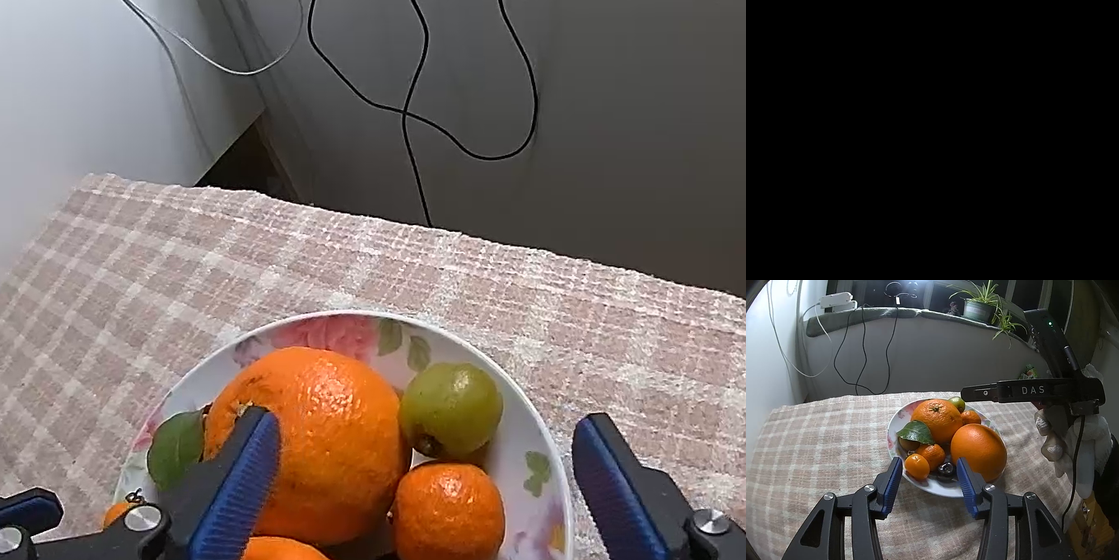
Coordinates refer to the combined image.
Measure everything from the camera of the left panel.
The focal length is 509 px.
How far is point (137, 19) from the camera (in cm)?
44.1
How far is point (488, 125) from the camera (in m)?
0.530
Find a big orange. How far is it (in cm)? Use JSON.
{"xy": [320, 443], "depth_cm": 14.3}
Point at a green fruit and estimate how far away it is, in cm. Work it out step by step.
Location: (450, 397)
Edge pixels: (400, 412), (502, 412)
Apparent size = 502 - 400 = 102 px
Physical size ~ 3.3 cm
Distance = focal length * physical size / apparent size = 509 * 3.3 / 102 = 16.5 cm
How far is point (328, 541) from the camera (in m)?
0.145
